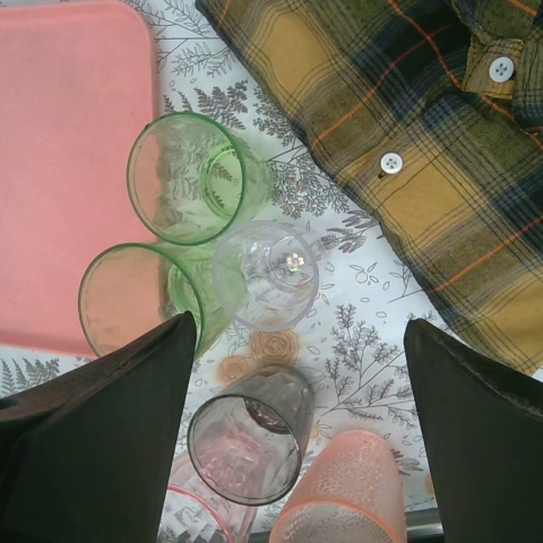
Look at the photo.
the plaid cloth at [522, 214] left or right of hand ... right
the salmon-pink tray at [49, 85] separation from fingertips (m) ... 0.32
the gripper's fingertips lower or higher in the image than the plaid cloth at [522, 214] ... lower
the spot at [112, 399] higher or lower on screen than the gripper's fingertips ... lower
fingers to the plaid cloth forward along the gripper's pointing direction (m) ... 0.10
